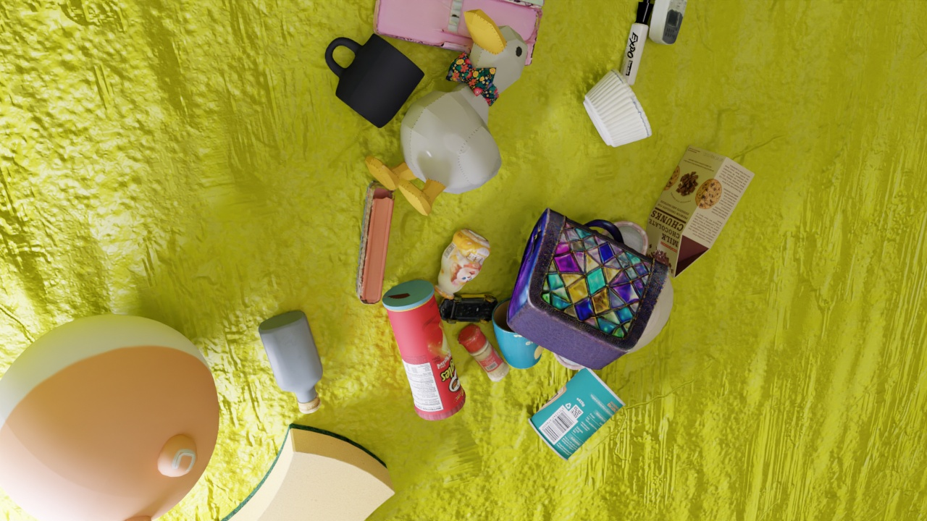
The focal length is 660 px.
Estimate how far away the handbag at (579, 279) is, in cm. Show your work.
Opposite edges: (521, 264), (664, 325)
Physical span ≈ 23.9 cm
Span in pixels = sqrt((664 - 521)^2 + (325 - 264)^2) = 155 px
Distance from the camera = focal length * physical span / span in pixels = 660 * 23.9 / 155 = 101.8 cm
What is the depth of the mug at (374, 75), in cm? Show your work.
Opposite edges: (328, 44), (404, 102)
Physical span ≈ 12.6 cm
Span in pixels = sqrt((404 - 328)^2 + (102 - 44)^2) = 96 px
Distance from the camera = focal length * physical span / span in pixels = 660 * 12.6 / 96 = 86.6 cm
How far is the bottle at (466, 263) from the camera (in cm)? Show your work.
Opposite edges: (478, 234), (441, 296)
Physical span ≈ 11.1 cm
Span in pixels = sqrt((478 - 441)^2 + (296 - 234)^2) = 72 px
Distance from the camera = focal length * physical span / span in pixels = 660 * 11.1 / 72 = 101.8 cm
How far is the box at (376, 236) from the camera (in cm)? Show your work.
Opposite edges: (381, 185), (365, 303)
Physical span ≈ 17.7 cm
Span in pixels = sqrt((381 - 365)^2 + (303 - 185)^2) = 119 px
Distance from the camera = focal length * physical span / span in pixels = 660 * 17.7 / 119 = 98.2 cm
